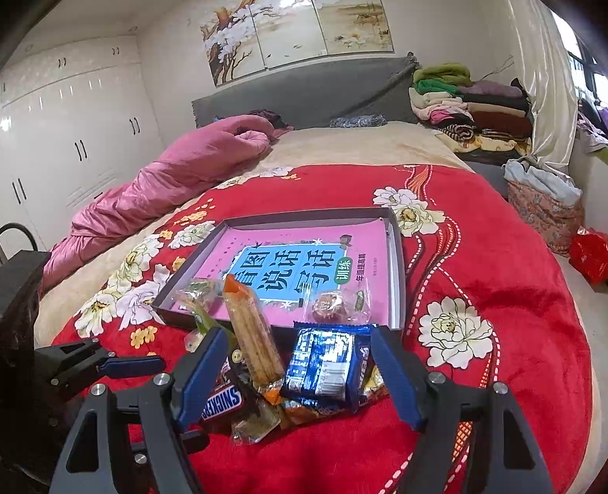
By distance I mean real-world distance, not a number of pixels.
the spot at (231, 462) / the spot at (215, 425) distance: 38 millimeters
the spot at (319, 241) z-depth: 360 millimeters
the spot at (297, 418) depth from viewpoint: 151 millimeters
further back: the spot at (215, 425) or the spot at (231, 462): the spot at (215, 425)
